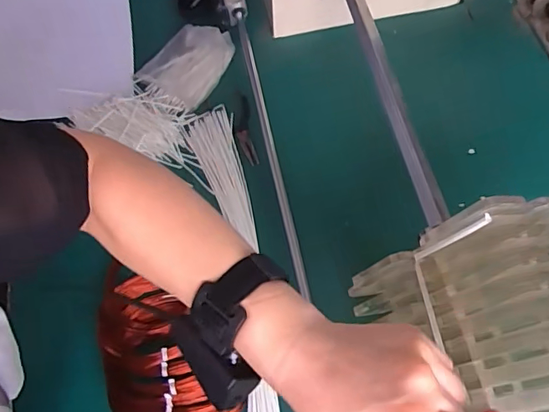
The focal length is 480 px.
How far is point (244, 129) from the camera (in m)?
0.664
